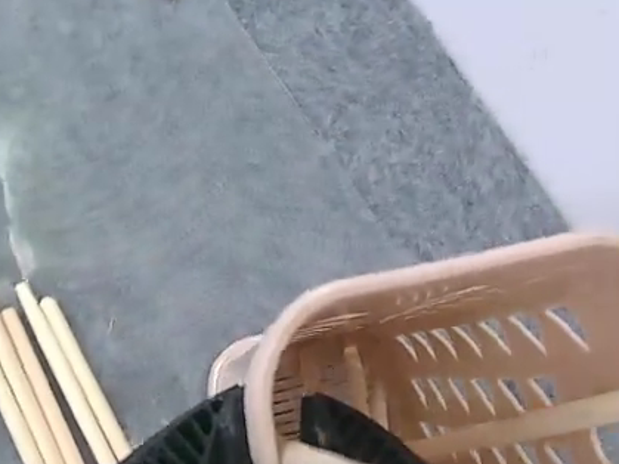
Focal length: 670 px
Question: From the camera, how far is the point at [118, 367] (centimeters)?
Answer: about 24.5 centimeters

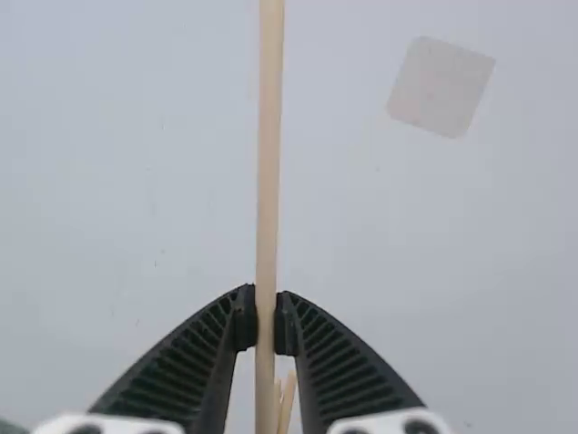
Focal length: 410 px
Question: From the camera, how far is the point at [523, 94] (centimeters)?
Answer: about 26.3 centimeters

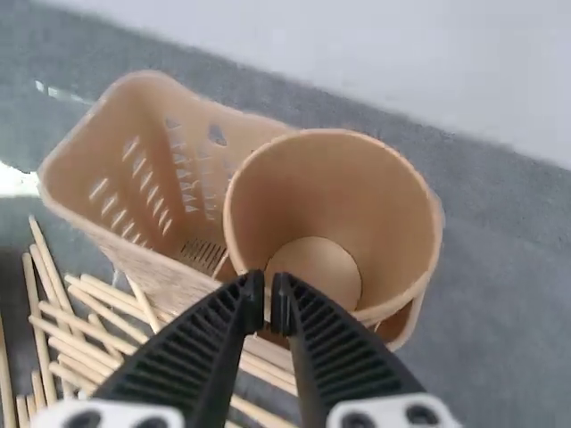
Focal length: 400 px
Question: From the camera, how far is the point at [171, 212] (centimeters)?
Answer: about 26.8 centimeters

